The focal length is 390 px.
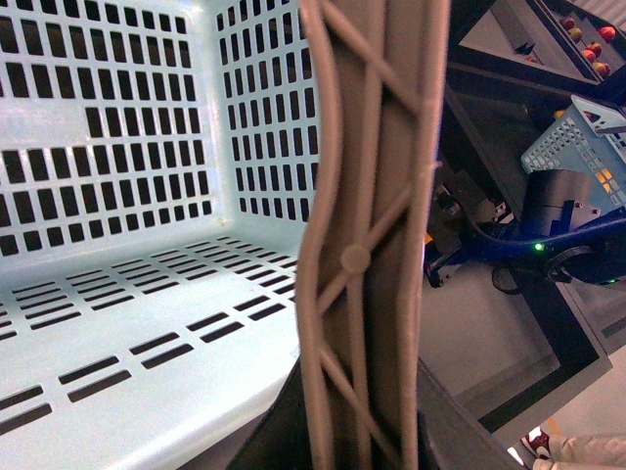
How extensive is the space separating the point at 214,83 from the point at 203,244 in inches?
5.35

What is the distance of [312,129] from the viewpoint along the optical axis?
275 mm

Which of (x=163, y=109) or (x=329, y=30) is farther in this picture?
(x=163, y=109)

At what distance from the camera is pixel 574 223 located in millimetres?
345

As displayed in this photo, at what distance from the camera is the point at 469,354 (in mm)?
648

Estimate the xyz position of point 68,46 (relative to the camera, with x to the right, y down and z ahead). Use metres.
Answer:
(-0.167, -0.133, 0.264)

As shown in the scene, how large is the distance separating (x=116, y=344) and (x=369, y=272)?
0.591ft

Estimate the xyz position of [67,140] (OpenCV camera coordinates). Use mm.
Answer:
(-173, -70, 272)

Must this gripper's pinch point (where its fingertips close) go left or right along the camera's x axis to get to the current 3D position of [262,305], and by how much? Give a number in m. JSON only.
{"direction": "left", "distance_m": 0.041}

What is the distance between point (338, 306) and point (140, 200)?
0.282 m

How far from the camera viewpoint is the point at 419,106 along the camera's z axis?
0.064 metres

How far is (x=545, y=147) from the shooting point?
1.131 metres

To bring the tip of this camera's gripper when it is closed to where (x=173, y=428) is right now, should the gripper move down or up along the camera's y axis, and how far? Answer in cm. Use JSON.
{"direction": "down", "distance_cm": 5.4}

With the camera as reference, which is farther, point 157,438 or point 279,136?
point 279,136

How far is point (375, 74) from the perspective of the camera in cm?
6.5

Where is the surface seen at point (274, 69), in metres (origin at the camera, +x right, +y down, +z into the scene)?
(-0.029, -0.128, 0.291)

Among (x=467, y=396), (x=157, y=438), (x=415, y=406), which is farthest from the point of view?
(x=467, y=396)

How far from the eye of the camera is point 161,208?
0.321 metres

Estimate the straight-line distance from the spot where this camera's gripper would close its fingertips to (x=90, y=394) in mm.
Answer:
134

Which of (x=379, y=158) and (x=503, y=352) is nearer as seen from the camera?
(x=379, y=158)

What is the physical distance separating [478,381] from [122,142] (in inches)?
24.06

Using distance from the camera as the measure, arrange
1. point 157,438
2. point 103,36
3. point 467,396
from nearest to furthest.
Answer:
1. point 157,438
2. point 103,36
3. point 467,396

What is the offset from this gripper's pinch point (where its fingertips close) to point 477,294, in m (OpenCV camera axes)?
(0.301, 0.083, 0.633)

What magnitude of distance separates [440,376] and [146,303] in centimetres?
49.5

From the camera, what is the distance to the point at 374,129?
0.216 ft

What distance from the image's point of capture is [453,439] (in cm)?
6.1

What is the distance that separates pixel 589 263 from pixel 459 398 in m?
0.339
